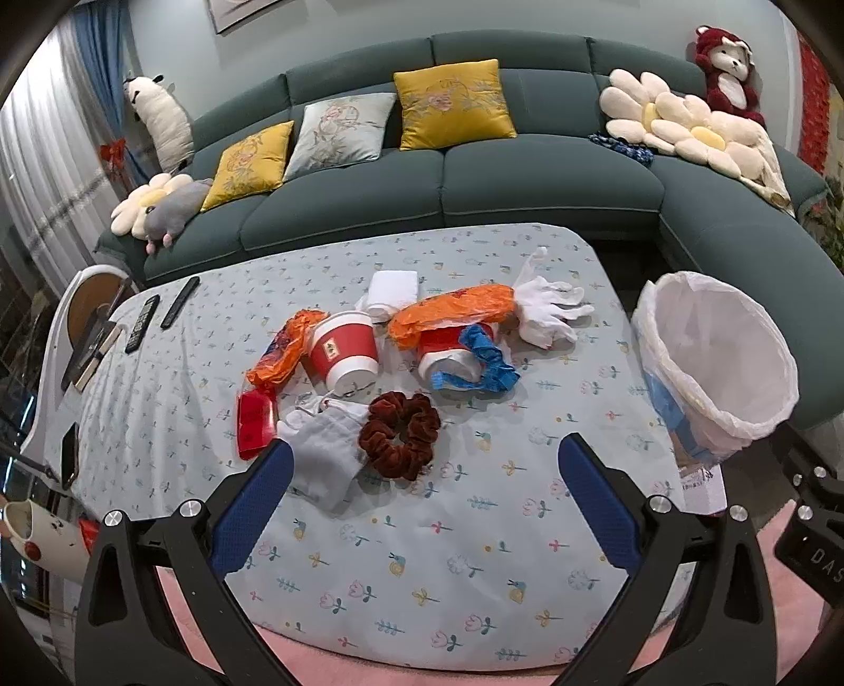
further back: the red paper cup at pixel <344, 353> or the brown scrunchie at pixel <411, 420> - The red paper cup.
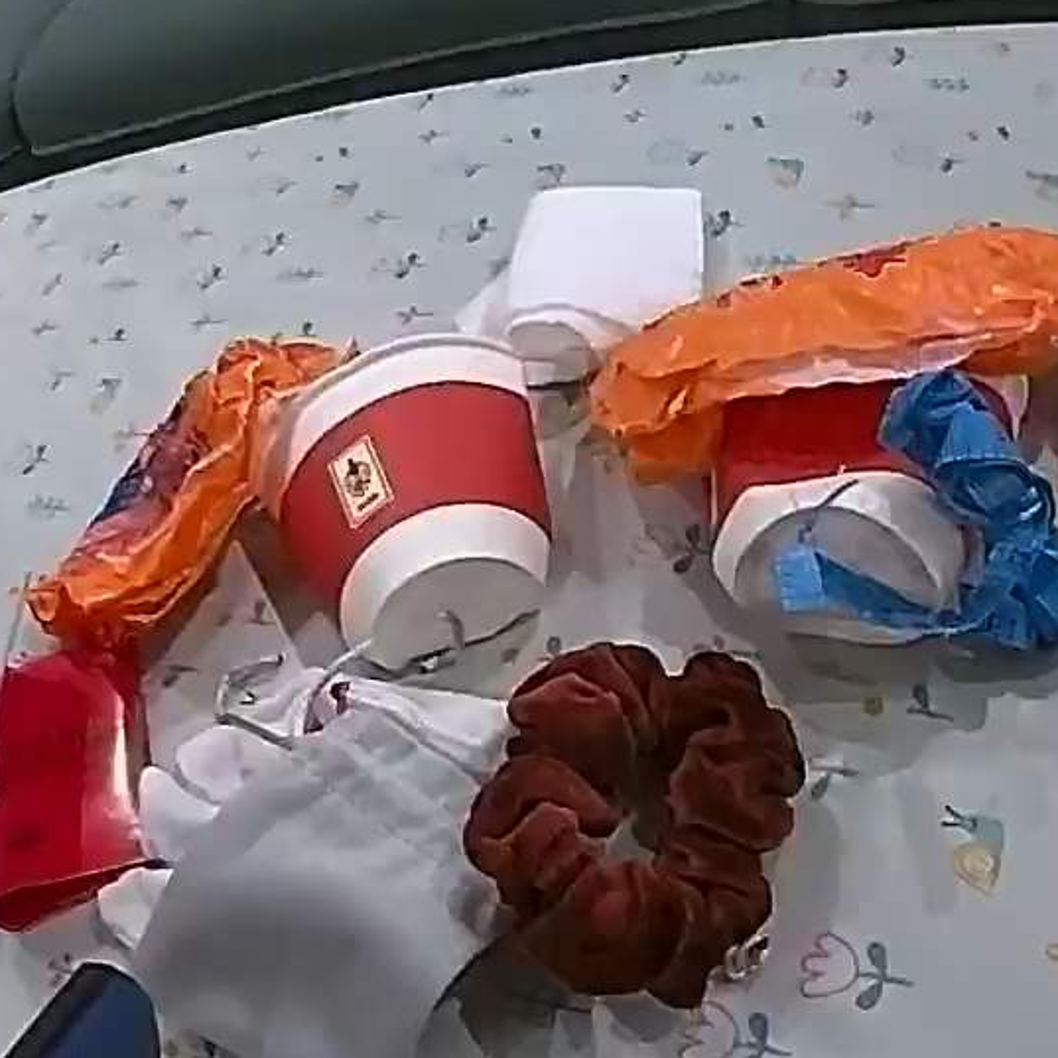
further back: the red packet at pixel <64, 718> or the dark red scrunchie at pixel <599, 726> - The red packet.
